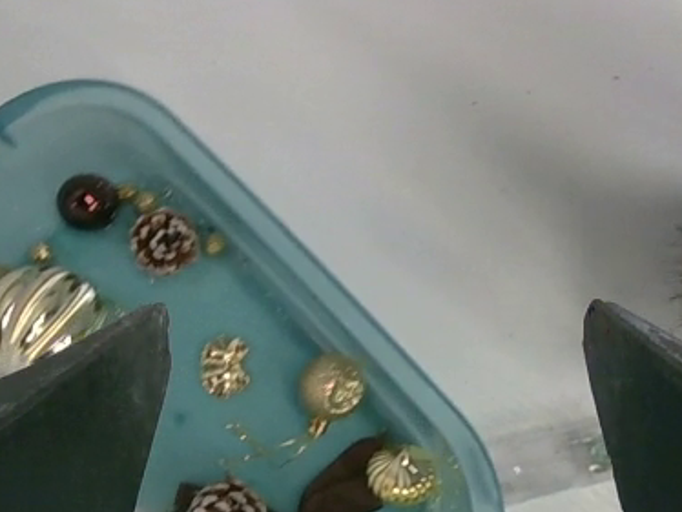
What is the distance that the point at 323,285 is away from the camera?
0.364m

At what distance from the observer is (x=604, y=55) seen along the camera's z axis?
44.5 centimetres

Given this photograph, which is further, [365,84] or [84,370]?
[365,84]

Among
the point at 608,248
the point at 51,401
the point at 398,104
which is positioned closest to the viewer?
the point at 51,401

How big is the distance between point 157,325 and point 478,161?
0.331 meters

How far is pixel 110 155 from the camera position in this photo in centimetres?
44.2

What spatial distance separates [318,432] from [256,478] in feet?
0.159

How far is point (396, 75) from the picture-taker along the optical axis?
0.462 meters

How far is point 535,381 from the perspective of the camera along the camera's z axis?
0.419m

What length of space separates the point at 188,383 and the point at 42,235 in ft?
0.442

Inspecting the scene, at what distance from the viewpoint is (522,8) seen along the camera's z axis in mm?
458

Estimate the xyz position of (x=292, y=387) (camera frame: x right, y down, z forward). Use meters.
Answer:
(-0.029, 0.079, 0.436)

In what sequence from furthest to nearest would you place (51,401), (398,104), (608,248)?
(398,104) → (608,248) → (51,401)

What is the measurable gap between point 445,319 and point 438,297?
0.046 ft

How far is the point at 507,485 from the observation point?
40.8 cm

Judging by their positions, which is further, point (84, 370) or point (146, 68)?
point (146, 68)

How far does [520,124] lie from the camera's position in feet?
1.461

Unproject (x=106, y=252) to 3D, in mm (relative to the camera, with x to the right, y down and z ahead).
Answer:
(-149, -3, 464)

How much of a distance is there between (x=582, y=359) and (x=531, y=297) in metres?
0.047

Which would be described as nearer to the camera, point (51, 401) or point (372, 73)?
point (51, 401)

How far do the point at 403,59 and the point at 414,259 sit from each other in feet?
0.438

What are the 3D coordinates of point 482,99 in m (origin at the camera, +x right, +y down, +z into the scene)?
(0.091, -0.101, 0.451)

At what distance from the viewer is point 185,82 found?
480mm
